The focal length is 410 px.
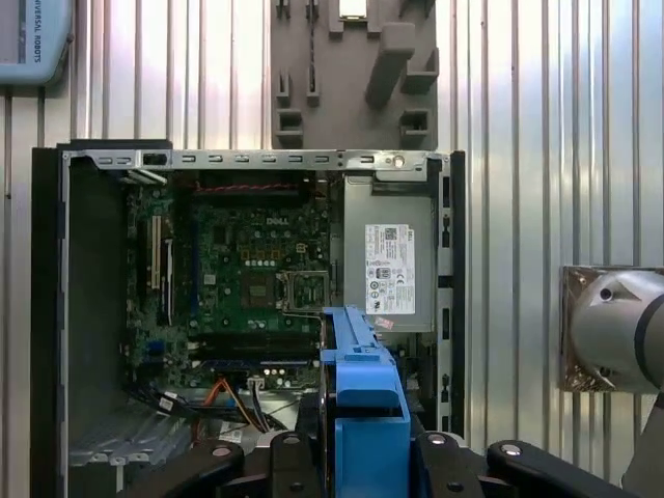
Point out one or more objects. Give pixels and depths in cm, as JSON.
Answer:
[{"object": "disk", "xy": [363, 385], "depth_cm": 12.1}]

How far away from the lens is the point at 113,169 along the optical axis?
33.9cm

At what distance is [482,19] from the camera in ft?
1.72

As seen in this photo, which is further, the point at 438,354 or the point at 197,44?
the point at 197,44

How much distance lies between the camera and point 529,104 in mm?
524

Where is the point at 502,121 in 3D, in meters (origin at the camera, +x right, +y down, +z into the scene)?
(0.220, -0.170, 0.523)

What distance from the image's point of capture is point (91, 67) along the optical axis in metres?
0.51

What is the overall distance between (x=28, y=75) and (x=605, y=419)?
0.83 meters

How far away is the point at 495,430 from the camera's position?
51.9 centimetres

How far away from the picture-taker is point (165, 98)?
0.51m

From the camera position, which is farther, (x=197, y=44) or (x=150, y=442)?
(x=197, y=44)

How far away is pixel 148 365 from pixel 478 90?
53.2cm

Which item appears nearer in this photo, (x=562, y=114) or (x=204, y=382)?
(x=204, y=382)

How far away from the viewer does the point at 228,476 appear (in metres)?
0.10

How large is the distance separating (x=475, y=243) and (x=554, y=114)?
0.643ft

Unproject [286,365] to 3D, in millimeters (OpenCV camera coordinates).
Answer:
(-51, 129, 479)

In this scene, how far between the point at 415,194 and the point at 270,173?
0.13m

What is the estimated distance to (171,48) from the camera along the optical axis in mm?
515
